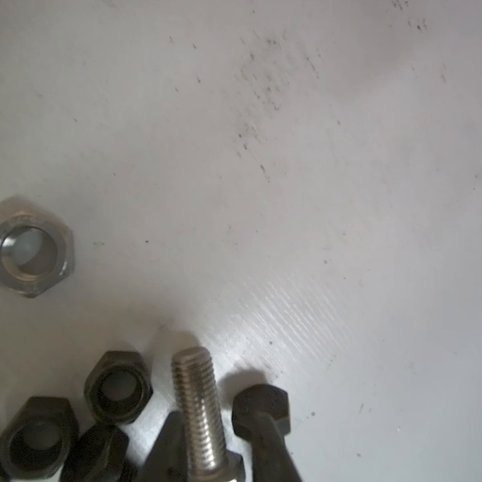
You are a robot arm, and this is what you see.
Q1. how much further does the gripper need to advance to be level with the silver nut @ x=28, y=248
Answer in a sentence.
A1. The remaining forward travel before the fingers are even with the silver nut @ x=28, y=248 is 3.0 centimeters.

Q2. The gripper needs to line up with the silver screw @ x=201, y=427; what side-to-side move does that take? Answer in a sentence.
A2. The arm's lateral step to align the jaws with the silver screw @ x=201, y=427 is 0.7 centimeters left.

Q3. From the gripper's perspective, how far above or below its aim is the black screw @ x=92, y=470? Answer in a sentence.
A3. Relative to where the jaws point in the wrist view, the black screw @ x=92, y=470 is 1.5 centimeters down.

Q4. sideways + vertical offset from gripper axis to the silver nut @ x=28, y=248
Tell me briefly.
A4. Shift 6.1 centimeters left and 4.0 centimeters up.

